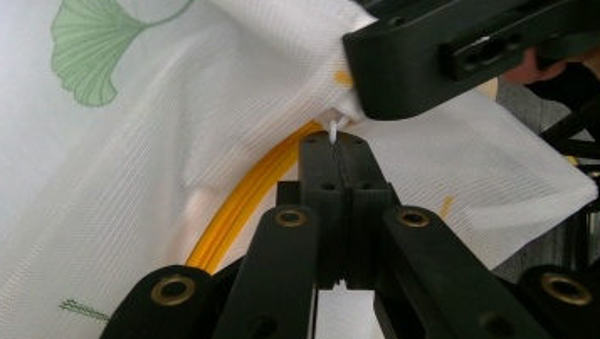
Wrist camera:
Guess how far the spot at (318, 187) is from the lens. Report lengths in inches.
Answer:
Around 3 inches.
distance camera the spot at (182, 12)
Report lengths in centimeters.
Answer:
Around 16 centimeters.
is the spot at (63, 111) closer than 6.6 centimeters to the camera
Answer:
No.
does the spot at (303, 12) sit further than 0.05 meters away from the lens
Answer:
Yes.
